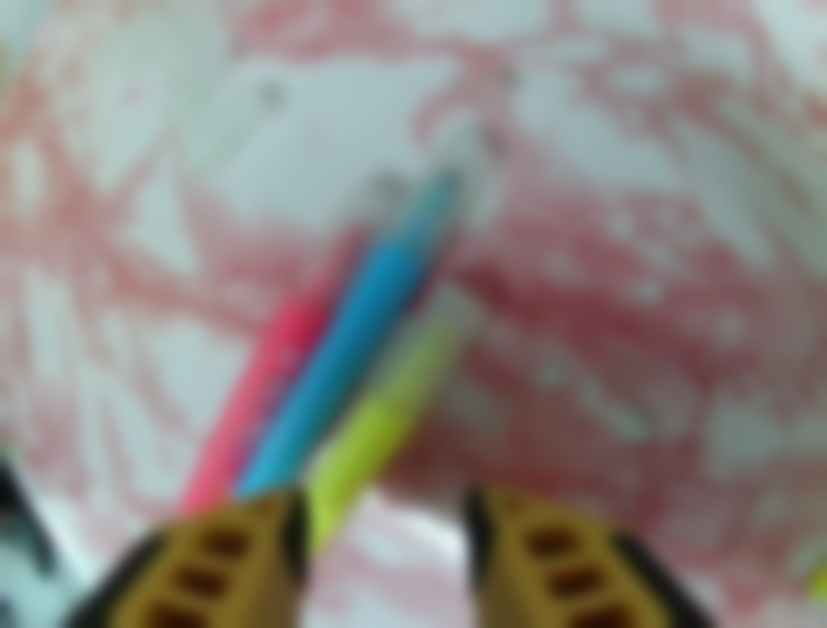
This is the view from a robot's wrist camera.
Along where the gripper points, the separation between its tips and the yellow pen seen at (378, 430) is 2.3 cm.
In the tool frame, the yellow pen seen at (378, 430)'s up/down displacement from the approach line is 0.5 cm up.
